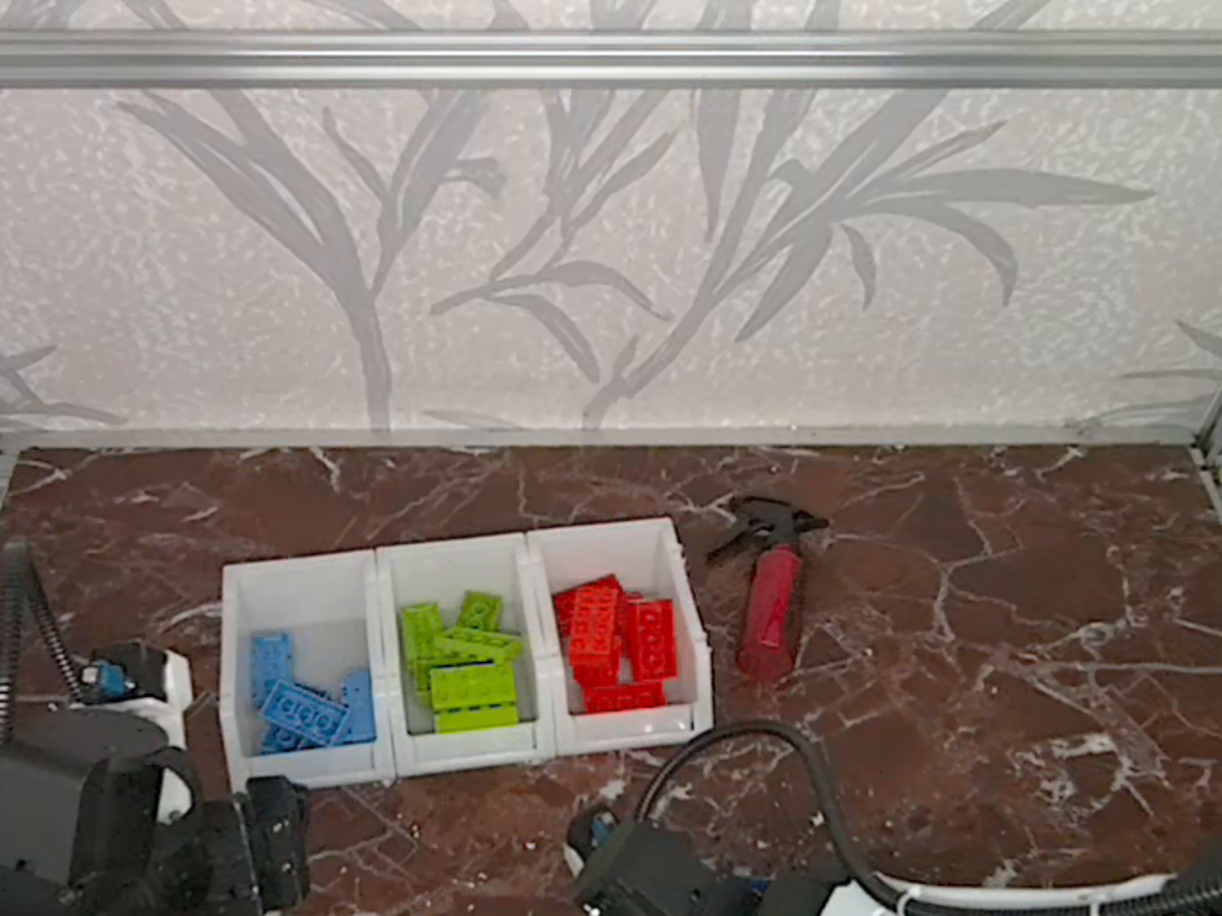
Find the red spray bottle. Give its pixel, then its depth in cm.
(774, 584), 107.7 cm
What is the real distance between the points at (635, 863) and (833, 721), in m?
0.388
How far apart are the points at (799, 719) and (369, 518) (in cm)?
42.0
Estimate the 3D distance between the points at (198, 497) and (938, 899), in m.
0.809
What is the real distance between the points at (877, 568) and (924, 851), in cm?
26.7
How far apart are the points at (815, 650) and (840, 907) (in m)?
0.460
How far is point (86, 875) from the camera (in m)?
0.538
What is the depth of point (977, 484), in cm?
120.4
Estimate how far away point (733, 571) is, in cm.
113.6
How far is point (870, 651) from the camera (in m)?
1.078
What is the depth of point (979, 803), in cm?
99.2
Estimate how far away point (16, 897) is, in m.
0.527
